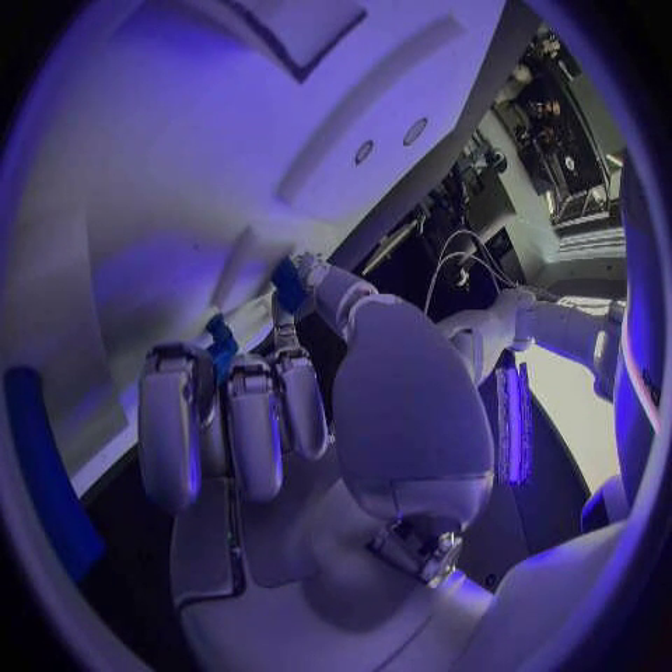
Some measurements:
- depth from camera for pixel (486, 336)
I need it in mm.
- Around 244 mm
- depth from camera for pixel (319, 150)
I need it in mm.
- Around 65 mm
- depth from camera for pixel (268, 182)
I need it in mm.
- Around 66 mm
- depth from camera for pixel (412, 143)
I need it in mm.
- Around 101 mm
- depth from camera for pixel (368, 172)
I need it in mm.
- Around 104 mm
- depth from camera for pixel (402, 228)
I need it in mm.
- Around 1331 mm
